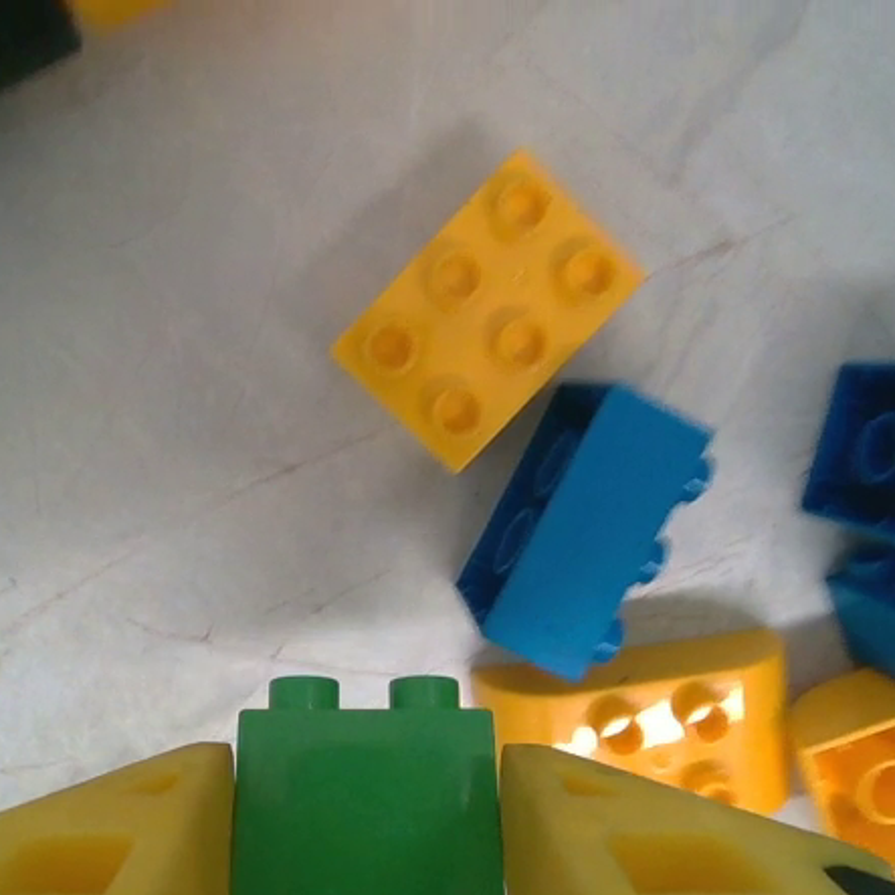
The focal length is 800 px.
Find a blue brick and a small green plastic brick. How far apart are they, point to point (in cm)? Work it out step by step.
Blue brick: at (609, 463), depth ≈ 12.9 cm
Small green plastic brick: at (366, 857), depth ≈ 8.5 cm
Offset across the image ≈ 5.9 cm
Depth offset = 12.9 - 8.5 = 4.4 cm
Total distance = √(offset across the image² + depth offset²) = √(5.9² + 4.4²) = 7.4 cm
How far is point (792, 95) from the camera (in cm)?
15.1
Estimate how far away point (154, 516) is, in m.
0.160
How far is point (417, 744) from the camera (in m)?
0.090
